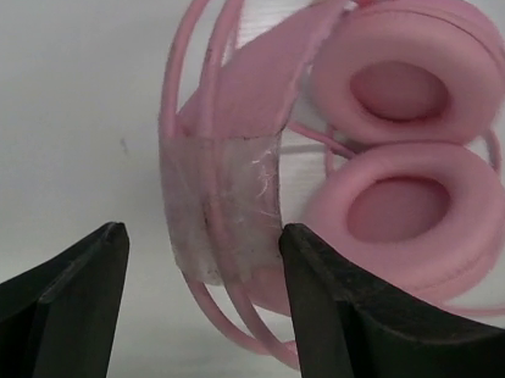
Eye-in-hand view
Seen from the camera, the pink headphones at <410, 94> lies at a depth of 0.26 m.
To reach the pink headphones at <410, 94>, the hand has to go right.
